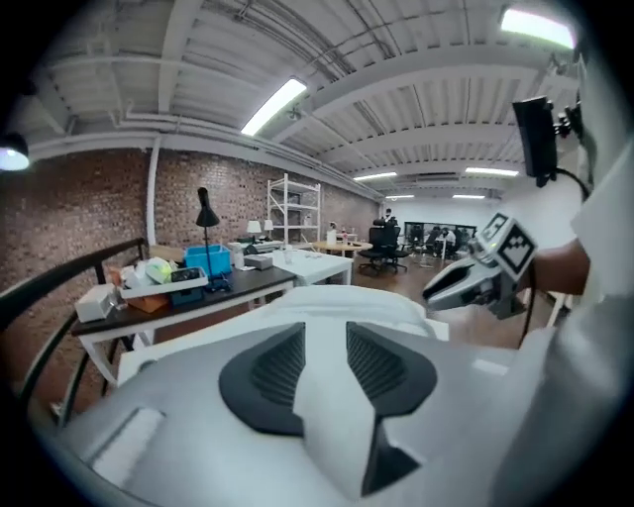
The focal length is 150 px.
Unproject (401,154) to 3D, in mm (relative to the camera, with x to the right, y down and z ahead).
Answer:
(2093, -2484, 3271)

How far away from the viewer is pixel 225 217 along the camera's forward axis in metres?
2.401

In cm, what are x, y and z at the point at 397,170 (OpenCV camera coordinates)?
(227.6, -236.6, 391.1)

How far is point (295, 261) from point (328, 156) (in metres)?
3.380

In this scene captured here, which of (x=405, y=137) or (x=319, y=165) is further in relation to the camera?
(x=319, y=165)

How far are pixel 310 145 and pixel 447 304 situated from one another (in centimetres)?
390.8

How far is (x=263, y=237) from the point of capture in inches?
106.95

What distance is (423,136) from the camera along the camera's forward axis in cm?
206.9

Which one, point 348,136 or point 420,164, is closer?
point 348,136

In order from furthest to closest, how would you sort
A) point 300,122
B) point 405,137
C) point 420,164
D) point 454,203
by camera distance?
point 454,203
point 420,164
point 405,137
point 300,122

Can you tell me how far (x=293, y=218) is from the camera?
3.555 meters

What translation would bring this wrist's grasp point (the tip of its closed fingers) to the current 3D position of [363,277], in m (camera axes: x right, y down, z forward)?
(0.850, 0.529, 2.905)

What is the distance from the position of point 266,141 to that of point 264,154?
547 mm

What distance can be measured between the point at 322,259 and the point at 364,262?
3.039 m

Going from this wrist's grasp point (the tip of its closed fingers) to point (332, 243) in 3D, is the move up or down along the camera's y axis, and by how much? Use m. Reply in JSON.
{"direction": "up", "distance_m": 0.156}

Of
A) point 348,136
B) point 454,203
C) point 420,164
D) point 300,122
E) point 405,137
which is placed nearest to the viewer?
point 300,122

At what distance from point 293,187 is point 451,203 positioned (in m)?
5.842

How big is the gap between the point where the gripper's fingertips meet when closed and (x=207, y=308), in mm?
704

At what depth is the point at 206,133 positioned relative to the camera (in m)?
1.648

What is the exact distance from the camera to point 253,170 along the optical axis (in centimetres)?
266.0

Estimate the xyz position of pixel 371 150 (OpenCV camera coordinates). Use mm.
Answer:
(1082, -2150, 2795)

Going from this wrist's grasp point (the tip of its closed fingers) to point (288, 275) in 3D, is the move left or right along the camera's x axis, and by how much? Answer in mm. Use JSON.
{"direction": "left", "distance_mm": 213}

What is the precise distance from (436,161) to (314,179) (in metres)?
3.458

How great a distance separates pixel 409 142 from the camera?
228.4cm

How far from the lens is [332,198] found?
4.549 metres

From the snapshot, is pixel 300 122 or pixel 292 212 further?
pixel 292 212

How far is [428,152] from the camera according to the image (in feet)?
9.309
